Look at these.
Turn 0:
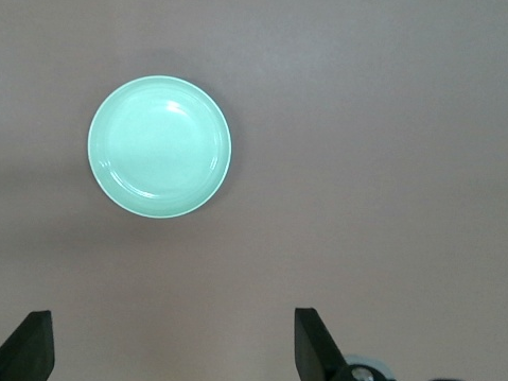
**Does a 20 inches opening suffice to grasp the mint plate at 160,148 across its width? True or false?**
true

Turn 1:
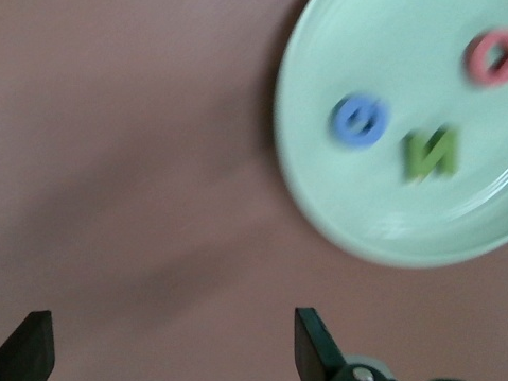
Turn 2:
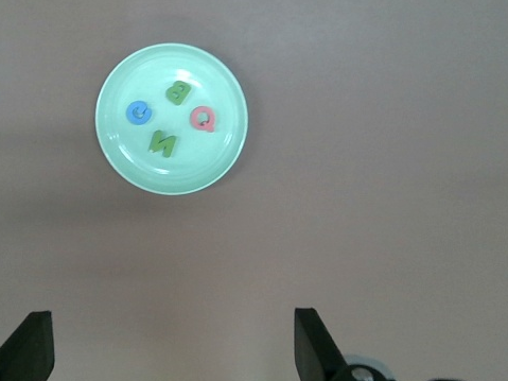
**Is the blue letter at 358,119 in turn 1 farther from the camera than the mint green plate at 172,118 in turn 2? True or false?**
false

